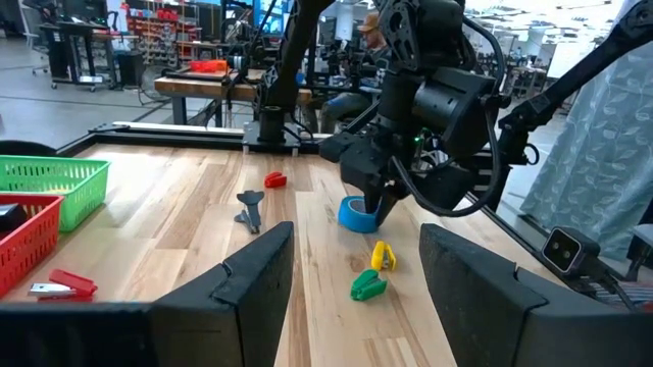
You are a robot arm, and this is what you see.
<question>If the robot shifts sideways to the camera's left, does it go away from or toward the red basket located at (28, 244)?</question>
<answer>toward</answer>
<question>Would shoving the red basket located at (28, 244) rightward bring it closer to the middle of the picture?</question>
<answer>yes</answer>
